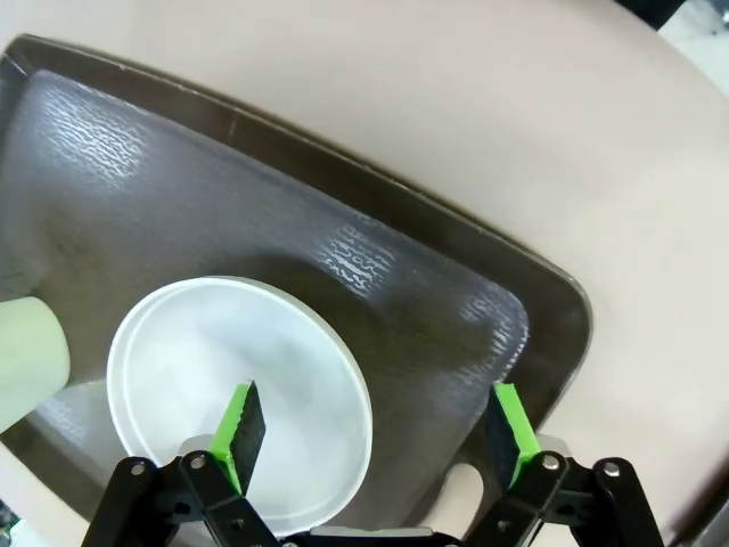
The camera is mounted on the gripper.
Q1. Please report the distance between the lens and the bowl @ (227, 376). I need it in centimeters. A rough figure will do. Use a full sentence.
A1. The depth of the bowl @ (227, 376) is 18 centimeters.

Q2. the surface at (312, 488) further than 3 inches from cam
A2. yes

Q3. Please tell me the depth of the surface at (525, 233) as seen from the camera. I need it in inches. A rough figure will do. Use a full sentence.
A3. The surface at (525, 233) lies at roughly 7 inches from the camera.

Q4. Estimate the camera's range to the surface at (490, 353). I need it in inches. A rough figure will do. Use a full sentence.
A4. The surface at (490, 353) sits 7 inches from the camera.

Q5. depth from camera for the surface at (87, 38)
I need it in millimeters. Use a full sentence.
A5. Measured from the camera, the surface at (87, 38) is 182 millimeters away.

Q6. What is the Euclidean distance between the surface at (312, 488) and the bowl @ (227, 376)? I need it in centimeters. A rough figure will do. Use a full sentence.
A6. The distance separating the surface at (312, 488) and the bowl @ (227, 376) is roughly 7 centimeters.

